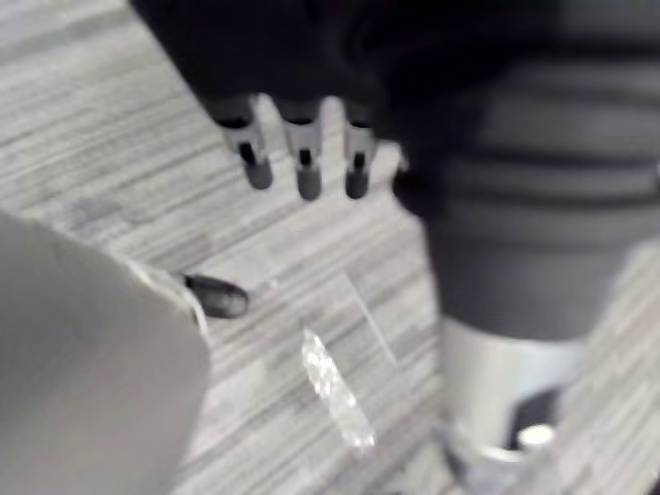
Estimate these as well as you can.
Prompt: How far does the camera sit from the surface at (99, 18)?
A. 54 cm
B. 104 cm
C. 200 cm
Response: A. 54 cm

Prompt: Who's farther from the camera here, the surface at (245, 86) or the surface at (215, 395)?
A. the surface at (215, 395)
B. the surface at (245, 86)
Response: A. the surface at (215, 395)

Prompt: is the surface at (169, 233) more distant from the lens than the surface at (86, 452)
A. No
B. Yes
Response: B. Yes

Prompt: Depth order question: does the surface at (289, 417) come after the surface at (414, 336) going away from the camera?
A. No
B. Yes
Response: A. No

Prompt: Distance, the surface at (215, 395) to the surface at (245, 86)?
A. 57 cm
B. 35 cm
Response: A. 57 cm

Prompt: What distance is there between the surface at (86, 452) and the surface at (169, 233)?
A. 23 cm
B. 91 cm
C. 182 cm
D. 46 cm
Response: D. 46 cm

